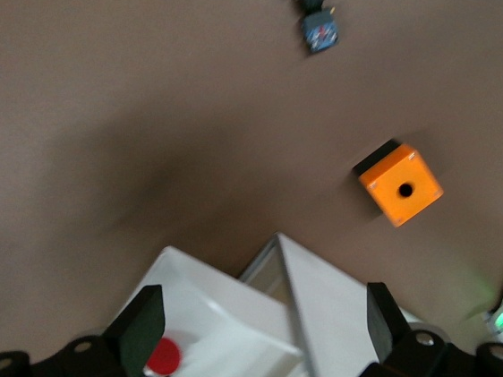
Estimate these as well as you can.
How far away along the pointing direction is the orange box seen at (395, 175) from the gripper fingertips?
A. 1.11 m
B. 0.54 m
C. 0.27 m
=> C.
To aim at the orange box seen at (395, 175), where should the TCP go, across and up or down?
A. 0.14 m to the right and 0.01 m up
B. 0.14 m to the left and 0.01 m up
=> A.
